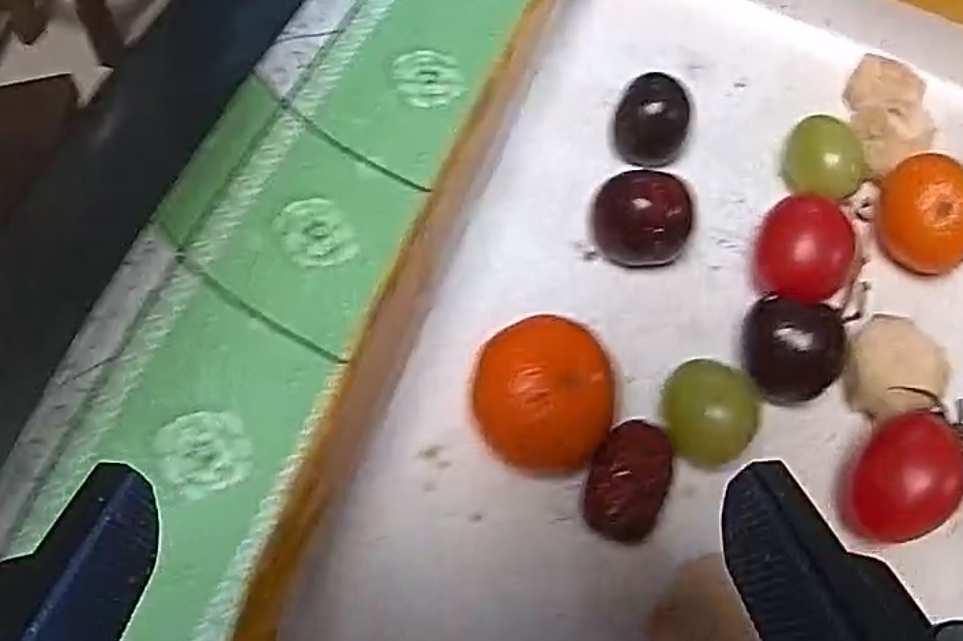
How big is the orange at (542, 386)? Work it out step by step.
True size ~ 3.6 cm
Endpoints: (542, 315), (542, 471)
Size in the image = 471 - 315 = 156 px
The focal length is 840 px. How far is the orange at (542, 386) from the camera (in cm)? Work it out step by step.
Depth = focal length * true size / size in the image = 840 * 3.6 / 156 = 19.4 cm
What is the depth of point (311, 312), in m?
0.220
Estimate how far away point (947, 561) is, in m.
0.183
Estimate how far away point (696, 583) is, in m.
0.182
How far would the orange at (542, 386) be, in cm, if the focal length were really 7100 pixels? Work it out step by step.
Depth = focal length * true size / size in the image = 7100 * 3.6 / 156 = 163.8 cm
